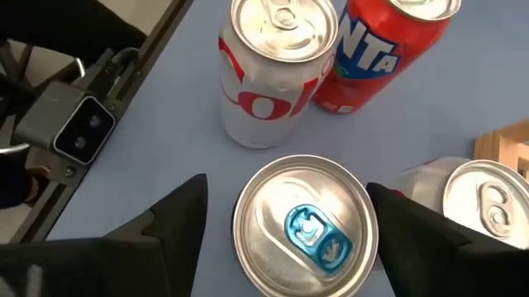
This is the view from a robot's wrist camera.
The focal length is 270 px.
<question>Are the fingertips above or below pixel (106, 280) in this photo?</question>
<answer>above</answer>
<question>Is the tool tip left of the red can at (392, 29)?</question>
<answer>yes</answer>
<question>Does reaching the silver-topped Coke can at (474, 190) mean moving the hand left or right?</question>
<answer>right</answer>
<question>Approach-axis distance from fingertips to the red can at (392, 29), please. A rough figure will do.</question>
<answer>7 centimetres</answer>
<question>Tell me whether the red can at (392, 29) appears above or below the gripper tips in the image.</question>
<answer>above</answer>
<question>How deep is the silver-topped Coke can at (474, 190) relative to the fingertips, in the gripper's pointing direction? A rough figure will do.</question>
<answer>1 centimetre</answer>
